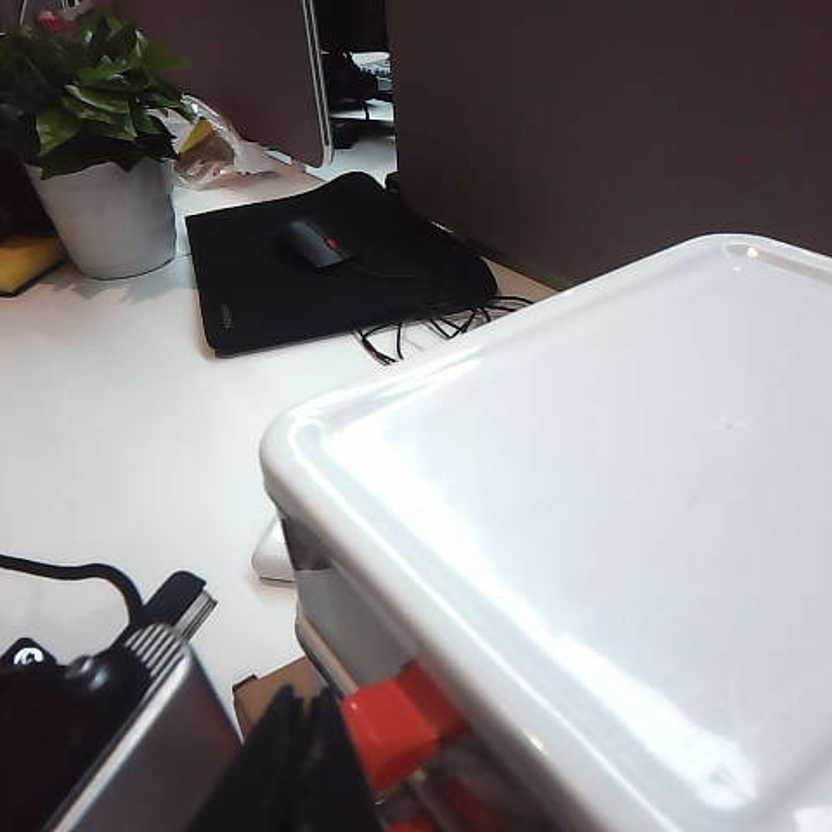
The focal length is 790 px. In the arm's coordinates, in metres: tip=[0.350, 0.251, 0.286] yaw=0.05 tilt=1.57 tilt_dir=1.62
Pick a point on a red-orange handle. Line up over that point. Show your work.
Red-orange handle: at (399, 728)
Where the gripper would land: (320, 801)
Offset right in the image ≈ 0.010 m
Offset up in the image ≈ 0.026 m
Image right, in the arm's axes = (cos(yaw), sin(yaw)) = (cos(0.05), sin(0.05)) = (0.999, 0.050)
Image up, in the arm's axes = (-sin(yaw), cos(yaw)) = (-0.050, 0.999)
Move = offset right × image right + offset up × image up = 0.010 × (0.999, 0.050) + 0.026 × (-0.050, 0.999) = (0.009, 0.026) m
New position = tip + move = (0.350, 0.251) + (0.009, 0.026) = (0.359, 0.277) m
Distance to move = √(0.009² + 0.026²) = 0.028 m
Lined up before the move (within 0.02 m)? 0.028 ≥ 0.02, so no
